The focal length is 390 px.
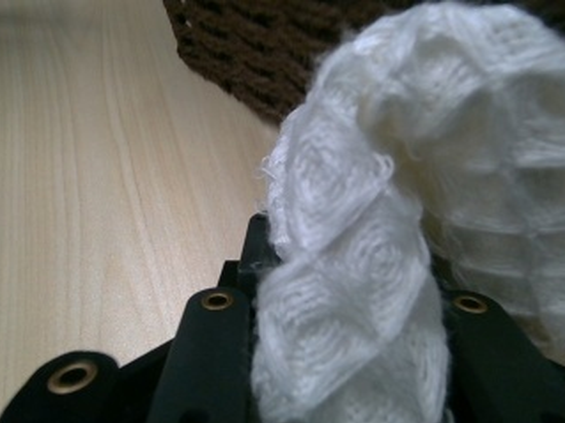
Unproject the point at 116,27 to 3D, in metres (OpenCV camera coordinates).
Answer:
(-0.095, -0.105, 0.219)

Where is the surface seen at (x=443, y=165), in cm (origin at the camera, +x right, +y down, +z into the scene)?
(2.7, -0.8, 6.5)

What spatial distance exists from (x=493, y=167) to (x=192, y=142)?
13.2 cm

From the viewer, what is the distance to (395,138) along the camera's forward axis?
0.064m

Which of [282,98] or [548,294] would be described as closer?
[548,294]

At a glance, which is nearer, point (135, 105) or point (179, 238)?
point (179, 238)

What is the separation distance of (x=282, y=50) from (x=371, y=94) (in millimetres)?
75

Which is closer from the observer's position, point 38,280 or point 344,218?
point 344,218

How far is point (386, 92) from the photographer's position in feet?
0.198

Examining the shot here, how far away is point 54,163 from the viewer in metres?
0.170

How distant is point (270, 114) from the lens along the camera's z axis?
163mm

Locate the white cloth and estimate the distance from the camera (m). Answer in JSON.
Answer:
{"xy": [402, 230], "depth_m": 0.061}

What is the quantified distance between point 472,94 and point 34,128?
0.195m

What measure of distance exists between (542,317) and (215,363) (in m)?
0.067

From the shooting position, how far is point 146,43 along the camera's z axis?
20.9 cm

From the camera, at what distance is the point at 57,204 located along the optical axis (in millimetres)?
159

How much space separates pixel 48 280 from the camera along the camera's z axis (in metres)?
0.141

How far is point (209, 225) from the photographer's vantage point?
14.7 centimetres
